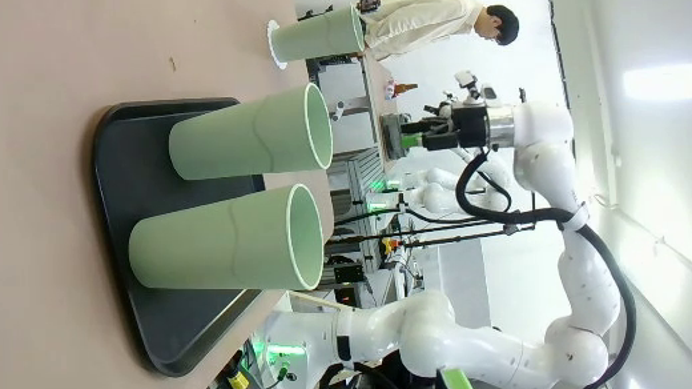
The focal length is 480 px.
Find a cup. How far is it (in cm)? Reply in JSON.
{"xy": [278, 133], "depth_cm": 42.2}
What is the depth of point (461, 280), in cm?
258.0
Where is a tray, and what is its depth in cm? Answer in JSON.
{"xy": [176, 324], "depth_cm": 46.0}
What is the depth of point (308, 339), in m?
0.944
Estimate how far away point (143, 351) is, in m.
0.403
